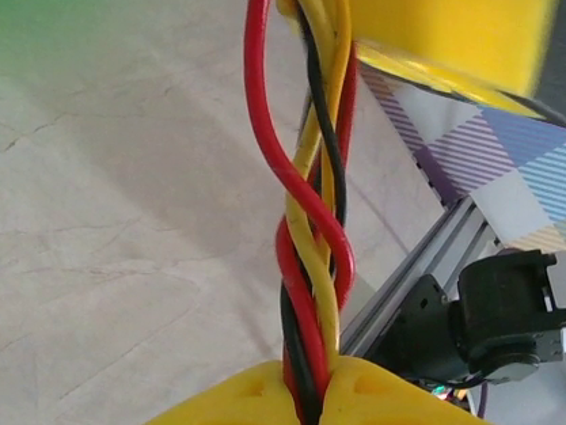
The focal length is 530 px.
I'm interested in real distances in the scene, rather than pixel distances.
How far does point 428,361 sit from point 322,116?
1.310ft

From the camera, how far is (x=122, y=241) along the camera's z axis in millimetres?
349

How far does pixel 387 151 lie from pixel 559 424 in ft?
1.267

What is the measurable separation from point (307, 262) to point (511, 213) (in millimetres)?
703

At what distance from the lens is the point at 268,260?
0.427 metres

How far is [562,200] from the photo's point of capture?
673 millimetres

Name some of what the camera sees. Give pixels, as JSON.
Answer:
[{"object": "twisted strand", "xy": [314, 204]}]

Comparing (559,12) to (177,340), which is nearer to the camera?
(559,12)

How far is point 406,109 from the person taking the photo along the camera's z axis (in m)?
0.735

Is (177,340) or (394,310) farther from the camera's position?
(394,310)

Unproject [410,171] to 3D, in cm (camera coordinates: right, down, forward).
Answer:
(15.8, -5.0, 65.0)

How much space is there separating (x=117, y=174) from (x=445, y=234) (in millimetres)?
417

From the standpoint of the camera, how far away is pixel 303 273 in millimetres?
85

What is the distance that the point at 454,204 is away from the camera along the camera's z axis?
0.724m

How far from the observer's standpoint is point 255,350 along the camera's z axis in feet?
1.253

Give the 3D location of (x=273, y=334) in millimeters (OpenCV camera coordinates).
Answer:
(-7, 90, 399)

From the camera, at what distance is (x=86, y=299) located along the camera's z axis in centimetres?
31.7
